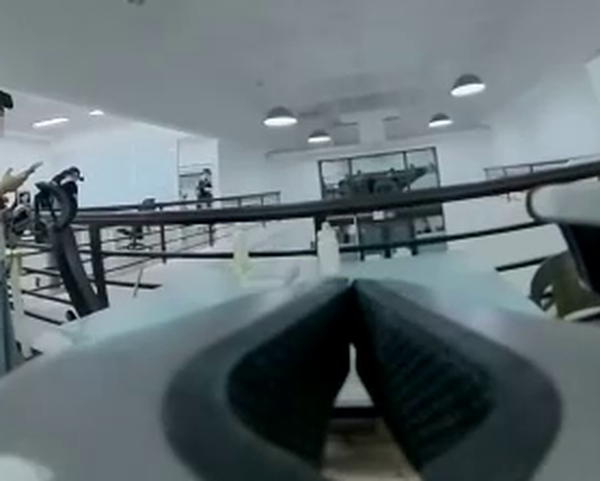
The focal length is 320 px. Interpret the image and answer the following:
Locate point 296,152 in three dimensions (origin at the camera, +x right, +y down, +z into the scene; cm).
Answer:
(-10.1, -202.9, 743.7)

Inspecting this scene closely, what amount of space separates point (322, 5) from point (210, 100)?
109.57 inches

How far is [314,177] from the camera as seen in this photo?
7475 mm

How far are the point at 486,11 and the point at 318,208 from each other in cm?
440.1

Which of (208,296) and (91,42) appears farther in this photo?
(91,42)

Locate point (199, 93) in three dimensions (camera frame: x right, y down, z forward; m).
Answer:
(-1.787, -2.383, 5.089)

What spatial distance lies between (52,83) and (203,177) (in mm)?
3720

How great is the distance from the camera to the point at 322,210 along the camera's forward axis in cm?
150.5

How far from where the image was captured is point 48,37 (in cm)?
248.7

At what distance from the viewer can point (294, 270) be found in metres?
1.341

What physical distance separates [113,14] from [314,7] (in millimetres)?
2610

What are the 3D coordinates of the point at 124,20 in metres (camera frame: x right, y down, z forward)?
(-2.316, -2.507, 3.201)

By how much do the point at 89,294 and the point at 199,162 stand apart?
5.786 meters

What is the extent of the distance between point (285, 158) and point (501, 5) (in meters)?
5.517

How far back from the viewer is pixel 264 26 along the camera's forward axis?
13.162 ft

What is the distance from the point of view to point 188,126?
5128 mm

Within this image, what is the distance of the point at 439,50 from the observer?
461.3 cm

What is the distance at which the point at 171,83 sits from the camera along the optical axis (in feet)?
14.400

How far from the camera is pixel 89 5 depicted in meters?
2.716
